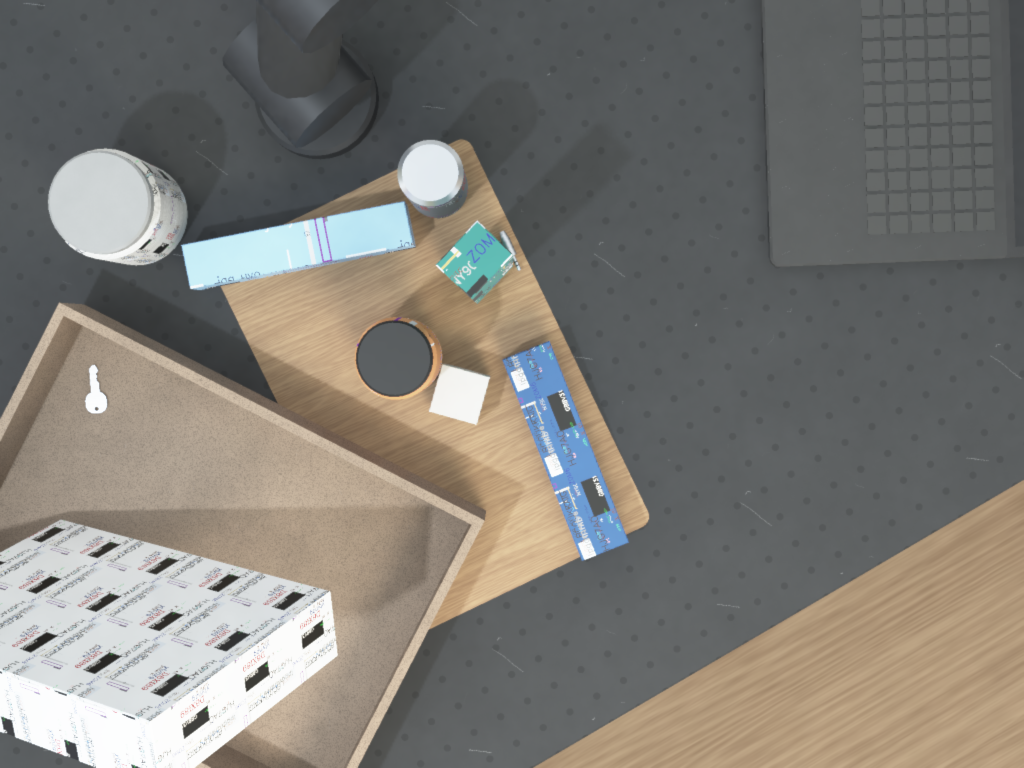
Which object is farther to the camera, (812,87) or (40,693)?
(812,87)

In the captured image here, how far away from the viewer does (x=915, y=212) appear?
1.36 meters

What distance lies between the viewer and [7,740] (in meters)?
1.39

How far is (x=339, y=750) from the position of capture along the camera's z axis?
138.7 cm

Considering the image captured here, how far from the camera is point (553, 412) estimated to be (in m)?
1.34

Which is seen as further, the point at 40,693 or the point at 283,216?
the point at 283,216

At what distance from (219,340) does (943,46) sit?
0.69 meters

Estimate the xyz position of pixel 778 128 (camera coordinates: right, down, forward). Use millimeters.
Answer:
(233, -223, 1361)

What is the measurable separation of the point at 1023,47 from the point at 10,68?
0.88 meters

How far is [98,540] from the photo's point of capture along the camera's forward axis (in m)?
1.32

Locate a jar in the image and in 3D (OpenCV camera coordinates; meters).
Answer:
[117, 207], at (-0.315, -0.141, 1.245)

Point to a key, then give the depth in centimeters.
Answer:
[95, 394], 137.4 centimeters

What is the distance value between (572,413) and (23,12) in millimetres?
598

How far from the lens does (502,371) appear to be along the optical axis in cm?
137.9

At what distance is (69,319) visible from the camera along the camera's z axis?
52.18 inches

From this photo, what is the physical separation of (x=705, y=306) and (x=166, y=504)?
0.51 m

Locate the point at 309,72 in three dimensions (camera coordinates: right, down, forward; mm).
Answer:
(-147, -227, 1133)

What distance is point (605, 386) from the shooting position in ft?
4.53
